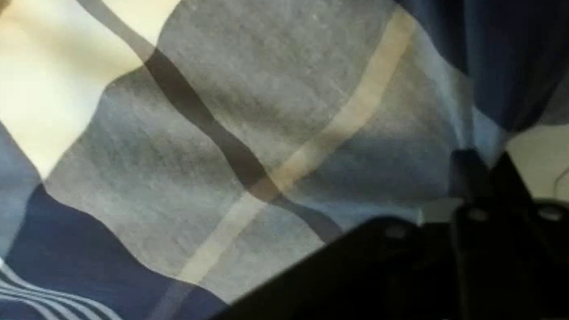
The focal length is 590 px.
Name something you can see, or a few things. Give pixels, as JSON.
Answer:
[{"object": "checked pillow", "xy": [292, 2]}]

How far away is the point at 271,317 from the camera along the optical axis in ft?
0.323

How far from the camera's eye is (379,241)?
116 millimetres

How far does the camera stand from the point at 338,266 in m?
0.110

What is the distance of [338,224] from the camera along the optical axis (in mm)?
201
